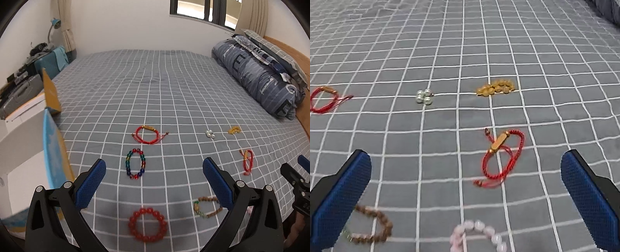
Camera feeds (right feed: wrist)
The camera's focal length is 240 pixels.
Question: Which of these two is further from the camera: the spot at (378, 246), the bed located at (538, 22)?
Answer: The bed located at (538, 22), by depth.

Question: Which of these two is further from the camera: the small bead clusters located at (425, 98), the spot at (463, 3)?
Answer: The spot at (463, 3), by depth.

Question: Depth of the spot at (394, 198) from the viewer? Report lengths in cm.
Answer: Somewhere near 25.9 centimetres.

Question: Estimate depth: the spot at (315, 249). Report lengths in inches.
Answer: Close to 2.2 inches.

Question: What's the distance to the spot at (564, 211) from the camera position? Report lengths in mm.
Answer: 243 millimetres.

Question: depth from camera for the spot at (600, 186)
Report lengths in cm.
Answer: Roughly 8.1 centimetres from the viewpoint.

